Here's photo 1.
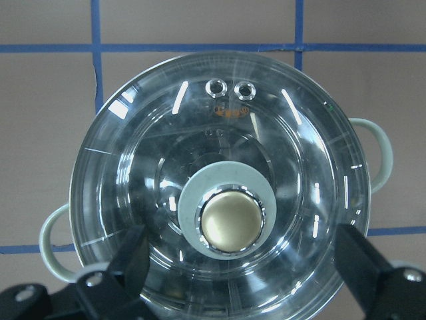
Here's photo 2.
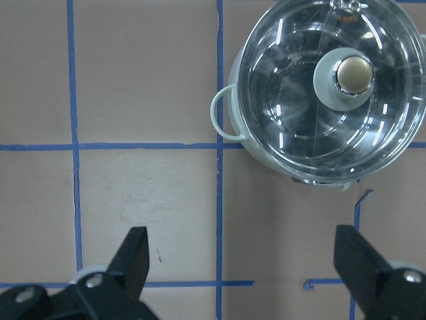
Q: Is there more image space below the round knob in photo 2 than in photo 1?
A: yes
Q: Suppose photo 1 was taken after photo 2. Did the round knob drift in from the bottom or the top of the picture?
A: the top
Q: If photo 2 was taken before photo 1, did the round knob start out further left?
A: no
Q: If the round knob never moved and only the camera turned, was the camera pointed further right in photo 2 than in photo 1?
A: no
